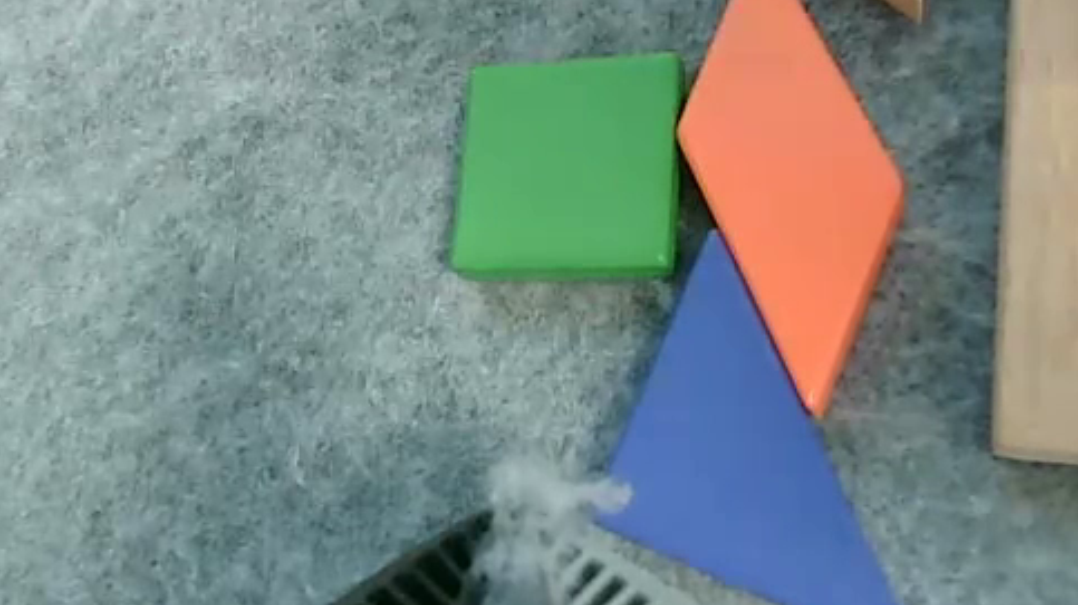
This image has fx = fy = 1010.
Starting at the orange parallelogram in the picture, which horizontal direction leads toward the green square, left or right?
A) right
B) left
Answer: B
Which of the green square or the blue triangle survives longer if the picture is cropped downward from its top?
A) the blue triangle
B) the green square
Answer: A
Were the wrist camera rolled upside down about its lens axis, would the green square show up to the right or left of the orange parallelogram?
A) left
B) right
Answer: B
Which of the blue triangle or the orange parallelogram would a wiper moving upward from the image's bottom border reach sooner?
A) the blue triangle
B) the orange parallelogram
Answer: A
